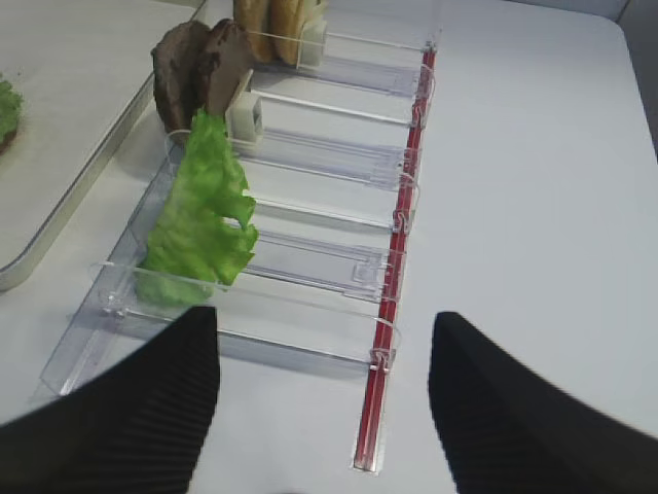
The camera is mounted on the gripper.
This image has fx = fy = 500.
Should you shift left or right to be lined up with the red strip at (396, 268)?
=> right
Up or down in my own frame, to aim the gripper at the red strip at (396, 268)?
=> down
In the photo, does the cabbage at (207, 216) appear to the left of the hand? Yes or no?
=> yes
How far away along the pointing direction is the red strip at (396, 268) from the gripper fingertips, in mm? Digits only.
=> 202
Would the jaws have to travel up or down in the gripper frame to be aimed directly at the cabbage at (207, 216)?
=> down
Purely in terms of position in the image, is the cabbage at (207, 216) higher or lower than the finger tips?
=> higher
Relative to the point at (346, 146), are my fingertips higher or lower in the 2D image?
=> lower
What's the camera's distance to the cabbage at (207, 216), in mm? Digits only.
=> 277
